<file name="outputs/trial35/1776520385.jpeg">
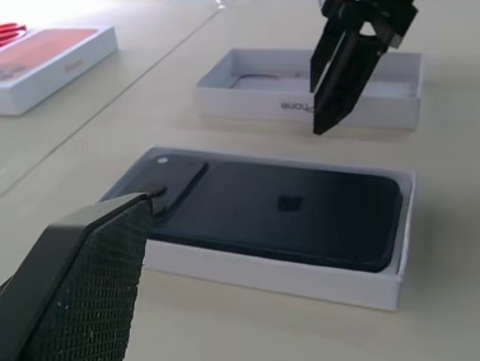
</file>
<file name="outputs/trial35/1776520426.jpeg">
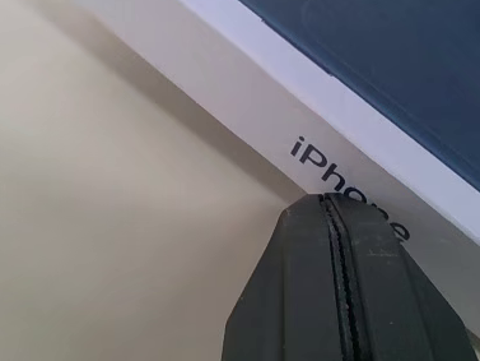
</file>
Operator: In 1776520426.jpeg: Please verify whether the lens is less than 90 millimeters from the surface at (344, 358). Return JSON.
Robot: {"value": true}
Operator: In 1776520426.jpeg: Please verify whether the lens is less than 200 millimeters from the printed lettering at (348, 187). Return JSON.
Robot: {"value": true}
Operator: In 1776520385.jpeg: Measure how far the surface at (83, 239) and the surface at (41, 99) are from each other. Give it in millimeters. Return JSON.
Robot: {"value_mm": 419}
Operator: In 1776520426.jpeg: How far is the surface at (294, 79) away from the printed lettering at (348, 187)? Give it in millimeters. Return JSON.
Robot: {"value_mm": 22}
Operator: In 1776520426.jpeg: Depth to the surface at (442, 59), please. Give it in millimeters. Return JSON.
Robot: {"value_mm": 97}
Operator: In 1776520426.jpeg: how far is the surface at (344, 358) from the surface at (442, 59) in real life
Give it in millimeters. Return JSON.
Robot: {"value_mm": 66}
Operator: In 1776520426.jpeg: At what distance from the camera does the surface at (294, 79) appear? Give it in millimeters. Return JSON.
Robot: {"value_mm": 86}
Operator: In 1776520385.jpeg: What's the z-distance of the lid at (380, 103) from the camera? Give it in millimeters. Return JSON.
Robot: {"value_mm": 352}
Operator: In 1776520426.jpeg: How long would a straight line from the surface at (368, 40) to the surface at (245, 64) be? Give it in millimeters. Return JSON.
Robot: {"value_mm": 26}
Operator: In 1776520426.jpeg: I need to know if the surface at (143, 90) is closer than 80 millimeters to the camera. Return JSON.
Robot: {"value": false}
